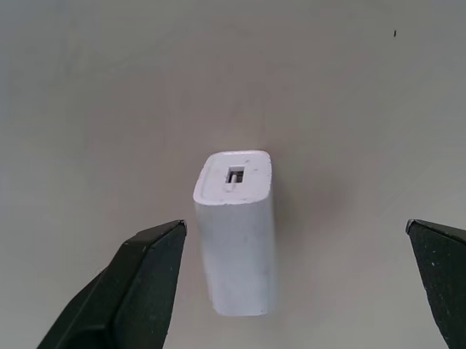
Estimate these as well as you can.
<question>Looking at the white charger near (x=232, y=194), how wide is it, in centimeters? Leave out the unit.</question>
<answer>2.2</answer>
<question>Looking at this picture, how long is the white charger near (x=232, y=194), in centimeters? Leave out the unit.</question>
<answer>5.7</answer>
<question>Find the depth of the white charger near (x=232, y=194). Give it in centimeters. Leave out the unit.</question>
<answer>10.0</answer>
